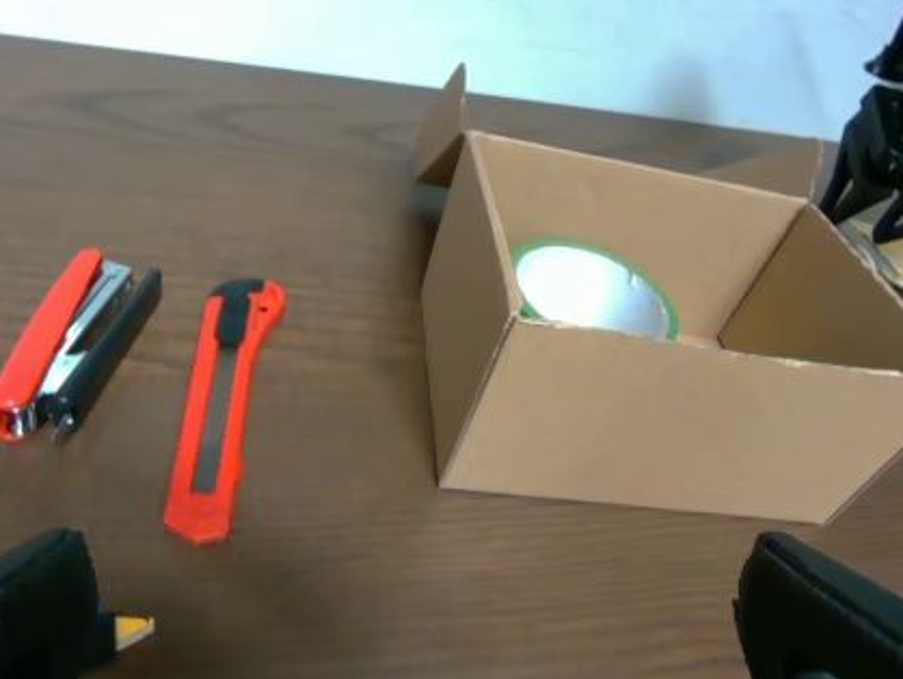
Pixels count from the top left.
**Question:** hmm, the orange-red box cutter near 245,303... left of my hand or right?
**Answer:** left

**Question:** how far do the fingers have to go forward to get to the orange-red box cutter near 245,303
Give it in millimetres. Digits only.
**Answer:** 239

